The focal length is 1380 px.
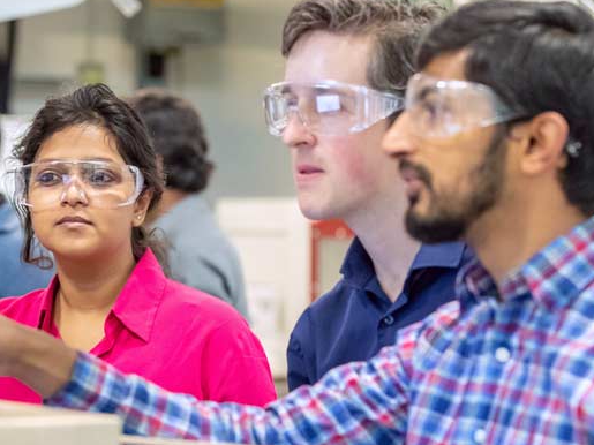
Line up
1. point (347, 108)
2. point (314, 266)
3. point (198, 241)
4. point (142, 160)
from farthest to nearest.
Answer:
point (314, 266)
point (198, 241)
point (142, 160)
point (347, 108)

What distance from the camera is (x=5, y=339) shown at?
4.14 feet

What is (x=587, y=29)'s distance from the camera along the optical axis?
52.2 inches

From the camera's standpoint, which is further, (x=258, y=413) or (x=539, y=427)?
(x=258, y=413)

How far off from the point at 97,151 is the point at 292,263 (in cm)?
407

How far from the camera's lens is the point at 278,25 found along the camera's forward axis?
23.5 feet

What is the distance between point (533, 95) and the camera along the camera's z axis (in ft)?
4.26

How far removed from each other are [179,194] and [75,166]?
1252mm

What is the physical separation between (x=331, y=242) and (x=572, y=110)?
477cm

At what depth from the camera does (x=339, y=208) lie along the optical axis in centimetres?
184

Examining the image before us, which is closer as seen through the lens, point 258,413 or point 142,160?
point 258,413

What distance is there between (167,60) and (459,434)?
612 cm

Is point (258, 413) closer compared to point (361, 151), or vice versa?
point (258, 413)

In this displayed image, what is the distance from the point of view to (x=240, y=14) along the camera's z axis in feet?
23.7

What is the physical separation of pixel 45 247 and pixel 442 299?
2.27 ft

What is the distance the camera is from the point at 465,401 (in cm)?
134

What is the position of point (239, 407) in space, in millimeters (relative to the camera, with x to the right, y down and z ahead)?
(-65, 208, 1545)

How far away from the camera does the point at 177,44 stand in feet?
23.3

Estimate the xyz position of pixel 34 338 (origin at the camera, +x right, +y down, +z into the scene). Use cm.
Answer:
(-25, 11, 130)

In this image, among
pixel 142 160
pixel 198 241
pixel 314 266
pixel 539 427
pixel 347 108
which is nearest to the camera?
pixel 539 427

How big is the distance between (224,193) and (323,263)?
4.57ft

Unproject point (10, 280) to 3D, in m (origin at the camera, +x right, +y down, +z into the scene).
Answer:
(-0.70, 0.14, 3.33)

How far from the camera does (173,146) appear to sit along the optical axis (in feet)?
11.0
